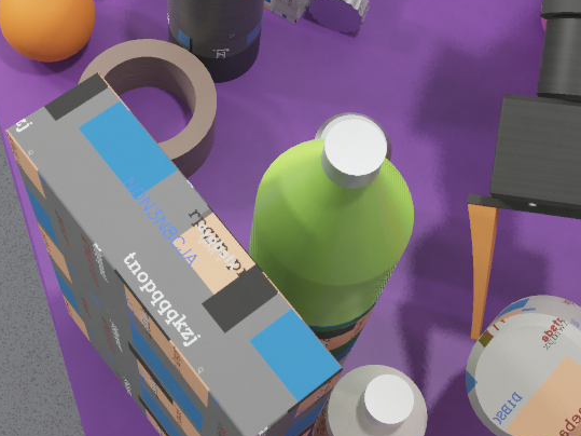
Who's closer to the camera, the spot at (277, 12) or the jar near (538, 372)?
A. the jar near (538, 372)
B. the spot at (277, 12)

A

Who's closer to the camera, the bottle near (332, 229) or the spot at (24, 206)?
A. the bottle near (332, 229)
B. the spot at (24, 206)

A

Who's closer to the camera, the spot at (528, 435) or the spot at (239, 55)?
A. the spot at (239, 55)
B. the spot at (528, 435)

B

Who's closer to the camera, the spot at (218, 63) or the spot at (364, 254)?
A. the spot at (364, 254)
B. the spot at (218, 63)

A

Where along the depth axis is the spot at (32, 194), counting from the camera?
A. 56.9 centimeters
B. 103.1 centimeters

A

